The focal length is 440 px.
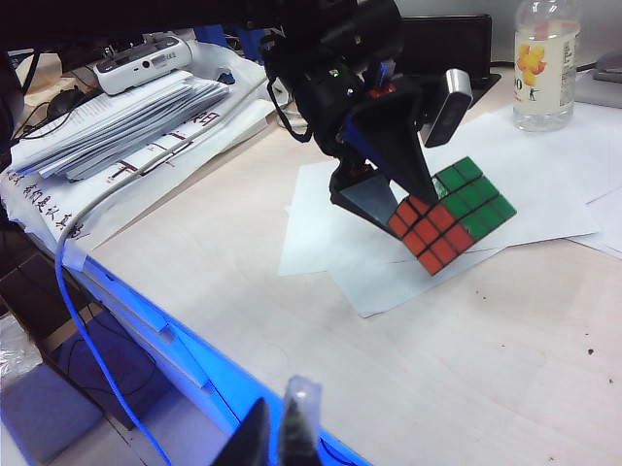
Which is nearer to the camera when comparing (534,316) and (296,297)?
(534,316)

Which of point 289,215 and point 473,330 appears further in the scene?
point 289,215

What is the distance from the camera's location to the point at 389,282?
408mm

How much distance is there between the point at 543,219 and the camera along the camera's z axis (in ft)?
1.372

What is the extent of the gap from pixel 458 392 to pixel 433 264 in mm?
93

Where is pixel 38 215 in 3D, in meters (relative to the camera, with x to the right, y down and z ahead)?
(-0.427, -0.025, 0.682)

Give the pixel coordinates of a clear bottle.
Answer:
(544, 63)

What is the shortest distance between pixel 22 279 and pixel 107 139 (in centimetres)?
71.3

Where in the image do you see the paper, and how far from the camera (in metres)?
[544, 194], 0.444 metres

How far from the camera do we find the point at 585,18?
585 millimetres

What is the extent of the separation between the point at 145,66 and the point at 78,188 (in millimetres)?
272

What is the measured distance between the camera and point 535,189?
0.454m

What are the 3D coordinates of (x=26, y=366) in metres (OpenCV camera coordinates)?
(-0.719, 0.335, 1.098)

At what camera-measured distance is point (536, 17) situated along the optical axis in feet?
1.529

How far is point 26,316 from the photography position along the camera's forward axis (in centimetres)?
114.8

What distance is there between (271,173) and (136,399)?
0.976 metres

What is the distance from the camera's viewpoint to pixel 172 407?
4.292 feet

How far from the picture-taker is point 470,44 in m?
0.659

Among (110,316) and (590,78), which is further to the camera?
(110,316)
